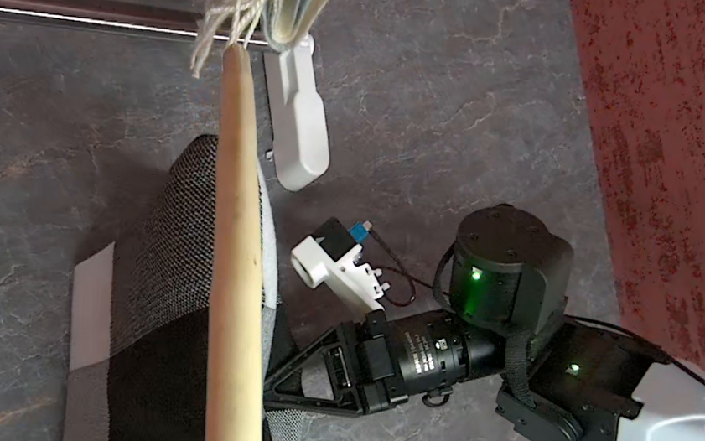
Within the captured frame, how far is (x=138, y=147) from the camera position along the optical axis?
1.527ft

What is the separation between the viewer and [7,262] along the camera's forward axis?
1.244ft

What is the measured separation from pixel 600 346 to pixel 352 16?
397 millimetres

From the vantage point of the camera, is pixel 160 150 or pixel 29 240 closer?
pixel 29 240

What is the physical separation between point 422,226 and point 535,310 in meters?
0.256

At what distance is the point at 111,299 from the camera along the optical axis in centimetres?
34.7

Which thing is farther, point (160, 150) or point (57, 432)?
point (160, 150)

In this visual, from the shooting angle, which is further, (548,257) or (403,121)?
(403,121)

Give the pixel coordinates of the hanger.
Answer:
(233, 326)

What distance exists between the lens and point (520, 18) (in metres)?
0.809

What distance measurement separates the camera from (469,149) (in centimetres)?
70.4

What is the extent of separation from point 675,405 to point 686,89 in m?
0.561

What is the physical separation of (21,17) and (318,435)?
41.4 cm

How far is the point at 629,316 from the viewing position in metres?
0.863

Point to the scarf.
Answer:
(129, 430)

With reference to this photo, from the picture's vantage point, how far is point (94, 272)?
1.259 feet

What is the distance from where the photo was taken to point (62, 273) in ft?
1.315

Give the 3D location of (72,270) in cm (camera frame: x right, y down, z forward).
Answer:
(-21.8, 3.5, 40.6)

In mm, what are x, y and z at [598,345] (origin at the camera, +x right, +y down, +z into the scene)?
(159, 81, 417)
